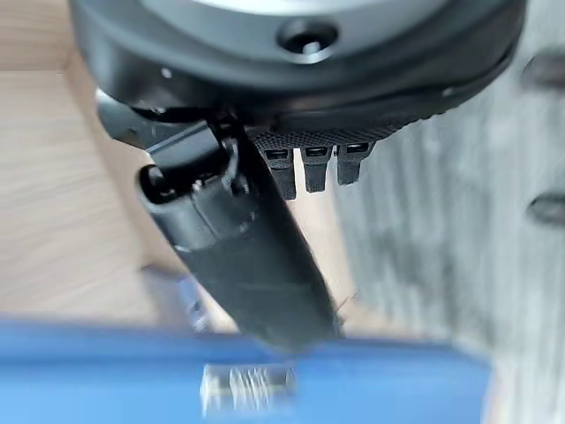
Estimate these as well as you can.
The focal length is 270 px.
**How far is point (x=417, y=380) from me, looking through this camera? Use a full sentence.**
The estimated depth of point (x=417, y=380) from the camera is 14.7 cm.

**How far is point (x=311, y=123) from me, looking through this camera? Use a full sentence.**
The estimated depth of point (x=311, y=123) from the camera is 6.7 cm.

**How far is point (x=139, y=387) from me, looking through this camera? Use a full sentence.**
The estimated depth of point (x=139, y=387) from the camera is 11.0 cm.

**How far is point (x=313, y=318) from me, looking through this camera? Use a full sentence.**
The estimated depth of point (x=313, y=318) from the camera is 8.6 cm.

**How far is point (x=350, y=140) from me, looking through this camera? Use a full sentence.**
The estimated depth of point (x=350, y=140) from the camera is 8.6 cm.

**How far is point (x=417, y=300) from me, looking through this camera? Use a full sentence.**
The estimated depth of point (x=417, y=300) from the camera is 71.6 cm.

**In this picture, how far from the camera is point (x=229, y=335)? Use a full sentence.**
Along the camera's viewing axis, point (x=229, y=335) is 12.7 cm out.

